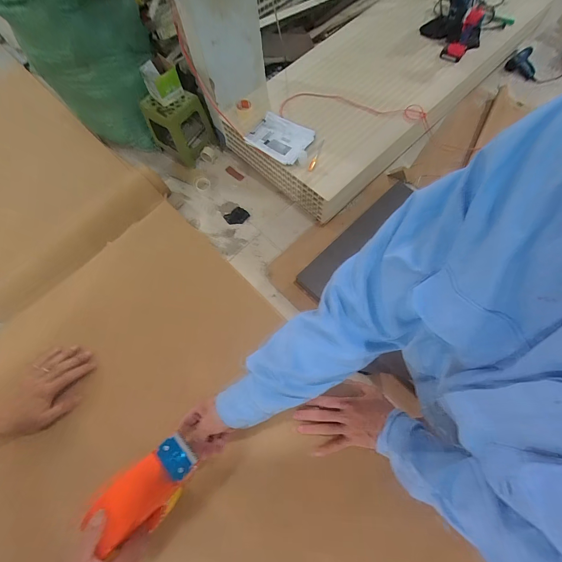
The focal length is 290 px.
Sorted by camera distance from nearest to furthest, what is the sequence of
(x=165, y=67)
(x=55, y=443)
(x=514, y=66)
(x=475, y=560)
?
(x=475, y=560) < (x=55, y=443) < (x=165, y=67) < (x=514, y=66)

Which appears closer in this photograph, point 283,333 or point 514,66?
point 283,333

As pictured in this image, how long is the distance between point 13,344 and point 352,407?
699 mm

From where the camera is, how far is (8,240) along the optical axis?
1597 mm

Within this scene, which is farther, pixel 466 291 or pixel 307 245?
pixel 307 245

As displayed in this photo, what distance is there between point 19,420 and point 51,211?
1418 mm

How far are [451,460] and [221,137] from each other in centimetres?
186.2

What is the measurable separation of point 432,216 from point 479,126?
6.698 feet

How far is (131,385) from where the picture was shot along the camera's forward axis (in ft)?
2.146

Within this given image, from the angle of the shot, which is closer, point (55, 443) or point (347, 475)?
point (347, 475)

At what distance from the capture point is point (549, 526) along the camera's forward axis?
0.245 m

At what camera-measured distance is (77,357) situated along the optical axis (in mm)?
584

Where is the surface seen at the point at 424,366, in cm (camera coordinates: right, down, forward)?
(27.7, 16.5, 56.1)

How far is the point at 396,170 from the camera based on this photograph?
1803 mm

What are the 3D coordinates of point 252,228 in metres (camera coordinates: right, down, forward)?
(-0.160, -0.290, 1.646)

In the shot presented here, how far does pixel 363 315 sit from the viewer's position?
15.70 inches

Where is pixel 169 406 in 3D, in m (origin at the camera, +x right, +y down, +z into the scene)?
(-0.256, 0.288, 0.665)

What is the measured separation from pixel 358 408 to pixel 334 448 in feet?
0.271

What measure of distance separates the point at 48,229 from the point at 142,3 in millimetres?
1278

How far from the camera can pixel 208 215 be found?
1690mm

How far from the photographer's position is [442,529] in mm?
452

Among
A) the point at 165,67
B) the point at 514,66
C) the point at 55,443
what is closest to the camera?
the point at 55,443

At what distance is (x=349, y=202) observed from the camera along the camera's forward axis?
5.402 ft
